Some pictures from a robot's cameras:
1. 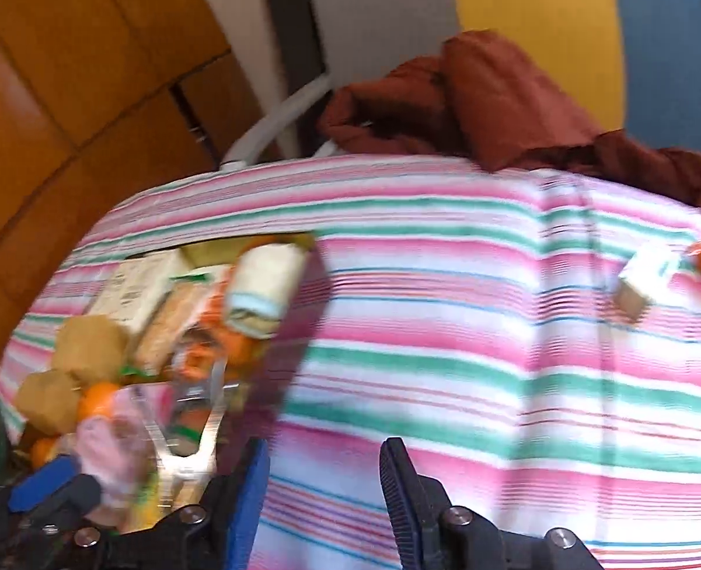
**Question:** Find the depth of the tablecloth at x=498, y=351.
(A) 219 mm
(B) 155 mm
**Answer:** (A)

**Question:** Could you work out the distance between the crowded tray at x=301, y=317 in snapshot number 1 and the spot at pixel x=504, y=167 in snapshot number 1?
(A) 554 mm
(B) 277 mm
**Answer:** (B)

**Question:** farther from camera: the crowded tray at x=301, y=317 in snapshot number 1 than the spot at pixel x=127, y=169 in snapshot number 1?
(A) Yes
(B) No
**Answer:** (B)

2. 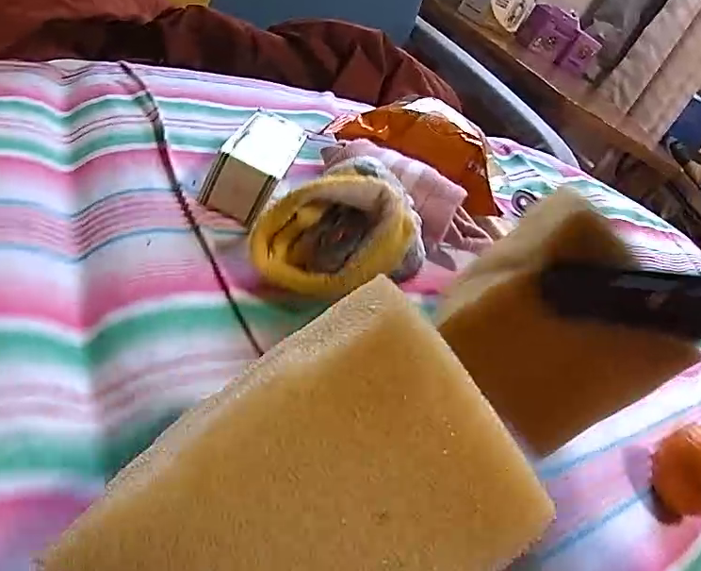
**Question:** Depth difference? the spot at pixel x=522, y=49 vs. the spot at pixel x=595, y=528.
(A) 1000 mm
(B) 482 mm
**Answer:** (A)

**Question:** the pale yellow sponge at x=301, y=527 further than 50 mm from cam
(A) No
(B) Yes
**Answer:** (B)

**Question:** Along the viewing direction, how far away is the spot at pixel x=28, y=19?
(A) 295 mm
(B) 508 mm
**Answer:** (A)

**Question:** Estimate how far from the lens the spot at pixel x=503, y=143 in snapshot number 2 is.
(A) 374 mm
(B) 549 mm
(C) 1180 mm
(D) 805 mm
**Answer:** (B)

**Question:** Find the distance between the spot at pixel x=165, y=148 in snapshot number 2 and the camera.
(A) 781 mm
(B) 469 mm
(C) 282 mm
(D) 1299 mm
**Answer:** (C)

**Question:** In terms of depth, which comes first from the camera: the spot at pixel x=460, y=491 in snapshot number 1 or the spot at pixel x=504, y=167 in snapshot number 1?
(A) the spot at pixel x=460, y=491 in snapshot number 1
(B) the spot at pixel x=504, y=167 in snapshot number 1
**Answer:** (A)

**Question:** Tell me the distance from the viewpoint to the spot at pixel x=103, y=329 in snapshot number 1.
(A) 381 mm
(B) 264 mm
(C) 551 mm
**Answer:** (B)

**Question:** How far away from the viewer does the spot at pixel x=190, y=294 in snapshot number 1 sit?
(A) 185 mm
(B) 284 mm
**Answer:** (B)

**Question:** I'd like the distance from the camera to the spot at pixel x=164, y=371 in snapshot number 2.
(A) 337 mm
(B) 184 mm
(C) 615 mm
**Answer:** (B)

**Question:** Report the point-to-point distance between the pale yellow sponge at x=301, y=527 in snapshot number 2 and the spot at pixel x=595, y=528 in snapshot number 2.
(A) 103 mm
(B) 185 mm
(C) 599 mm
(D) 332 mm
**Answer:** (B)

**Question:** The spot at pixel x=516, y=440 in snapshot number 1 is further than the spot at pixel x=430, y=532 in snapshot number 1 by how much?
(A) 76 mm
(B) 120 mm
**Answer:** (B)

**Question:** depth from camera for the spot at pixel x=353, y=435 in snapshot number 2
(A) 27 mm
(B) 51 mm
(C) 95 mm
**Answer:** (C)

